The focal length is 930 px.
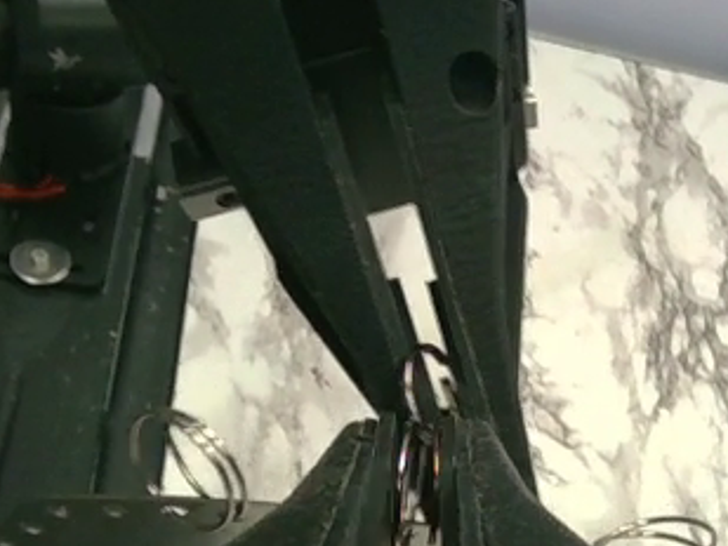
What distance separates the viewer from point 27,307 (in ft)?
1.664

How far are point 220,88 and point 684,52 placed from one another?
807 mm

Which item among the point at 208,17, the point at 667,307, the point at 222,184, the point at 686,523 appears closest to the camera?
the point at 208,17

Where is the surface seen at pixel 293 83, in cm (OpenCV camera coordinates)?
(-1.0, -2.8, 14.1)

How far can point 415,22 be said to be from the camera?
138 millimetres

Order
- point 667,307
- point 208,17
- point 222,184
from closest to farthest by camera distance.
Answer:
point 208,17
point 222,184
point 667,307

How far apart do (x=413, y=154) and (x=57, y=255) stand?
41.9cm

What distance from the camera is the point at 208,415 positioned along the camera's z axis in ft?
1.608

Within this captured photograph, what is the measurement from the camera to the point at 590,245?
63.4cm

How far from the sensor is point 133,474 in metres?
0.463

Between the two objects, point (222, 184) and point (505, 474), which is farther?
point (222, 184)

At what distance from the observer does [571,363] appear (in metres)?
0.563

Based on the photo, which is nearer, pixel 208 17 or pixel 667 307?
pixel 208 17

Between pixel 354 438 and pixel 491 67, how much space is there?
6.1 cm

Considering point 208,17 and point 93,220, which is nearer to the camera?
point 208,17

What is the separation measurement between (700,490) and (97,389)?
1.128ft

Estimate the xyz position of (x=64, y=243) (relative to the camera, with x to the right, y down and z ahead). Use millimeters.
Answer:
(-164, -16, 532)

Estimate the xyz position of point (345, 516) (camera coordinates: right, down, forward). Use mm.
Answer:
(-2, 26, 99)

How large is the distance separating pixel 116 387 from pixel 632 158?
425mm

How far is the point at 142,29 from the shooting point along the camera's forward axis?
0.137 m

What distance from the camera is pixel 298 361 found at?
522 mm

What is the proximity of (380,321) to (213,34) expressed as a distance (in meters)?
0.051

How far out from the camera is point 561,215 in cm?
64.7
